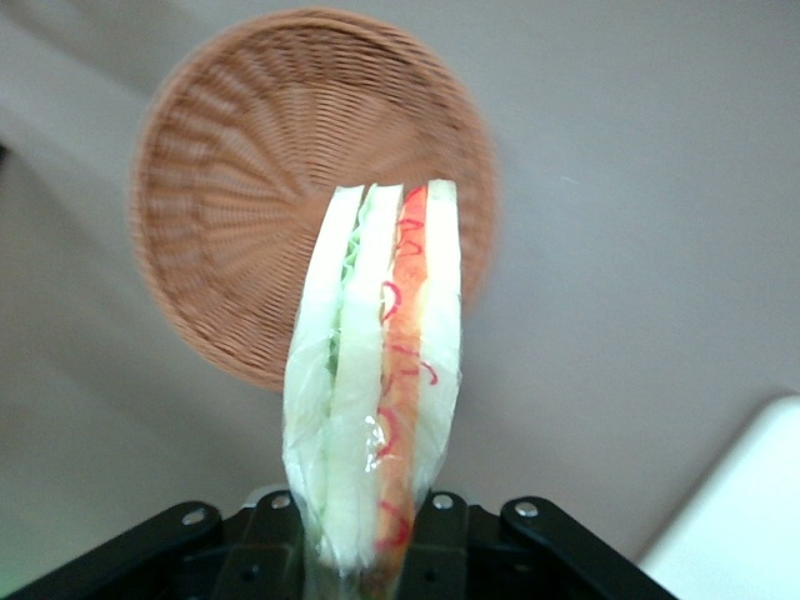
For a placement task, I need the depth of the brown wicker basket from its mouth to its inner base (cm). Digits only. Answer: 4.7
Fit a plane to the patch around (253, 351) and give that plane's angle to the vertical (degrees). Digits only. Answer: 35
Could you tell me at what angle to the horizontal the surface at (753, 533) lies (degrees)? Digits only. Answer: 1
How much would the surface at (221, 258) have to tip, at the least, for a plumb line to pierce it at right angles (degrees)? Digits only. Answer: 5
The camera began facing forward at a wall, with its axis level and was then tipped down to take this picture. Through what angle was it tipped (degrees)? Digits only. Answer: 82
